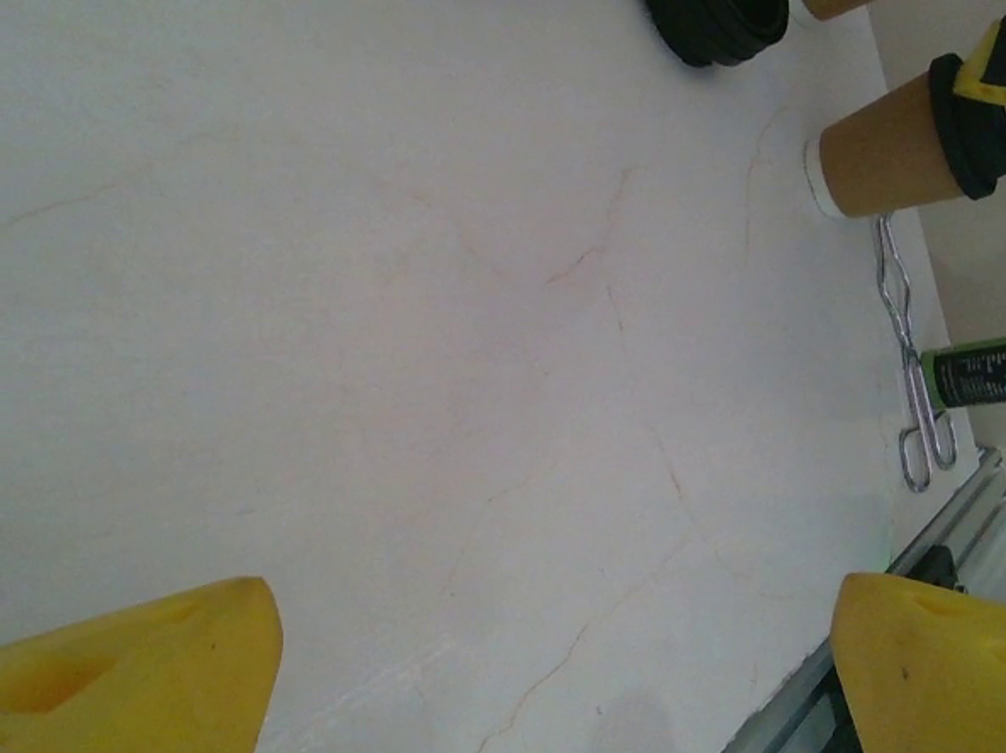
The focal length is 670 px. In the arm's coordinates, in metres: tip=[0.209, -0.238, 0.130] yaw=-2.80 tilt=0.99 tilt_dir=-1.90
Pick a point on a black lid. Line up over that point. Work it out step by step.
Black lid: at (718, 7)
Spot straight below the gripper: (254, 579)
Gap right in the image ≈ 0.178 m
Gap up in the image ≈ 0.262 m
Image right, in the arm's axes = (cos(yaw), sin(yaw)) = (cos(-2.80), sin(-2.80)) = (-0.942, -0.335)
Image up, in the arm's axes = (-sin(yaw), cos(yaw)) = (0.335, -0.942)
Move = gap right * image right + gap up * image up = 0.178 * (-0.942, -0.335) + 0.262 * (0.335, -0.942) = (-0.080, -0.306) m
Target = tip + move = (0.209, -0.238) + (-0.080, -0.306) = (0.129, -0.544) m
Length of the move = sqrt((-0.080)^2 + (-0.306)^2) = 0.316 m
Lined up to begin with (within 0.02 m)? 0.316 >= 0.02, so no
